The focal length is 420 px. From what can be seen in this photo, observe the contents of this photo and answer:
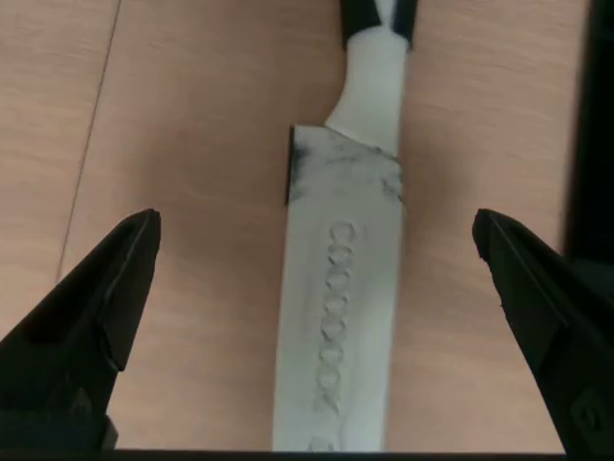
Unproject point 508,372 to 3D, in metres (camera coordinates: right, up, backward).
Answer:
(0.094, -0.066, -0.198)

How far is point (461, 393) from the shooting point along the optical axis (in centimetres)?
19.5

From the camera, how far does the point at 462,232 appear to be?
198 millimetres

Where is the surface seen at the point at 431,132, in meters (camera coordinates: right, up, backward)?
(0.057, 0.045, -0.194)

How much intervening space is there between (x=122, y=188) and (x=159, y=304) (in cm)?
5.3

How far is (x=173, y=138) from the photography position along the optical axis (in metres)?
0.18

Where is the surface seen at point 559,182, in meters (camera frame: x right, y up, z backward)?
(0.119, 0.023, -0.200)

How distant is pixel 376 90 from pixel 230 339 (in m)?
0.12

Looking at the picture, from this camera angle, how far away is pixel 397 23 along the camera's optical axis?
177 mm

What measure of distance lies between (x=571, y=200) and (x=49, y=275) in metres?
0.24

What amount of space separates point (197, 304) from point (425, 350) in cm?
10.5

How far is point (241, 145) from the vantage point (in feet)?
0.60

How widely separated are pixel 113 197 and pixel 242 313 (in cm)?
7.5

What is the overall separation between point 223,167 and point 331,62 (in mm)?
67

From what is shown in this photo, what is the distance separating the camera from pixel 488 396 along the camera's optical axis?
19.6 cm

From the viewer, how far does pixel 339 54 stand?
0.19m

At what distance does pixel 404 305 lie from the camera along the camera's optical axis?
0.19 m

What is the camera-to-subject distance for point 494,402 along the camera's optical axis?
196mm
